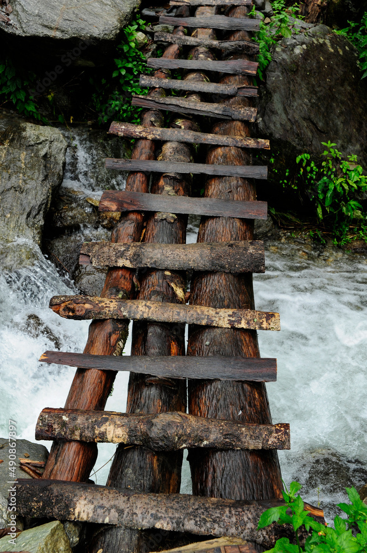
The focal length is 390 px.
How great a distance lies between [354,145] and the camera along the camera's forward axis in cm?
537

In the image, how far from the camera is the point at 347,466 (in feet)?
10.2

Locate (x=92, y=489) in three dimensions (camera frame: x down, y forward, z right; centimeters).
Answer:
(98, 181, -42)

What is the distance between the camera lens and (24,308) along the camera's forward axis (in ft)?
13.2

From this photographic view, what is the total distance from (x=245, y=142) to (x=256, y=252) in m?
1.51

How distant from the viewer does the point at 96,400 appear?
7.37ft

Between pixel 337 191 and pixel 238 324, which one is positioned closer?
pixel 238 324

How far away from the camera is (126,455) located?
200 centimetres

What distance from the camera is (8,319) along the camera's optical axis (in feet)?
12.7

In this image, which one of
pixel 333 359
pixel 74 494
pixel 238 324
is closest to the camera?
pixel 74 494

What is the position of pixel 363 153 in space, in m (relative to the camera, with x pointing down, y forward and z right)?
(-1.67, 5.36, 2.44)

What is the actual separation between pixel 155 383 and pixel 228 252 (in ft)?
3.61

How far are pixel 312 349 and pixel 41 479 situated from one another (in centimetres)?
312

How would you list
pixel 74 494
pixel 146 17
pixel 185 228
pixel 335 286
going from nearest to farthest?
pixel 74 494
pixel 185 228
pixel 335 286
pixel 146 17

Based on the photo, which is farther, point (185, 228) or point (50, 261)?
point (50, 261)

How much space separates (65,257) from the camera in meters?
4.62

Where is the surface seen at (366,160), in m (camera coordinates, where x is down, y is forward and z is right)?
(-1.58, 5.36, 2.48)

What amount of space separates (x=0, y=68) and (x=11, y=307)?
324cm

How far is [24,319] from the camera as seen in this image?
392 cm

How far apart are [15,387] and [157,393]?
6.12ft

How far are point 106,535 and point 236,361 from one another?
1071 mm

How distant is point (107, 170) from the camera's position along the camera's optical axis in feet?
18.5
